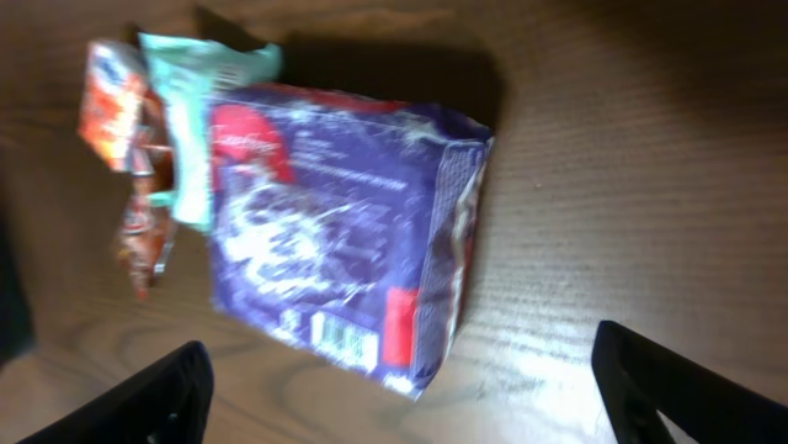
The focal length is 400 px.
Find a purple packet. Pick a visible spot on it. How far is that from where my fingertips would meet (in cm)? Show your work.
Where the fingertips would meet: at (389, 367), depth ≈ 9.5 cm
Purple packet: at (349, 172), depth ≈ 15.0 cm
Ahead = object depth - fingertip depth = 15.0 - 9.5 = 5.5 cm
Right of the fingertips ≈ -1.5 cm
Down from the fingertips ≈ -5.3 cm
Total distance = √(ahead² + right² + down²) = √(5.5² + (-1.5)² + (-5.3)²) = 7.8 cm
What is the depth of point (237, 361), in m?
0.304
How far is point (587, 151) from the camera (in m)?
0.164
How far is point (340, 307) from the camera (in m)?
0.165
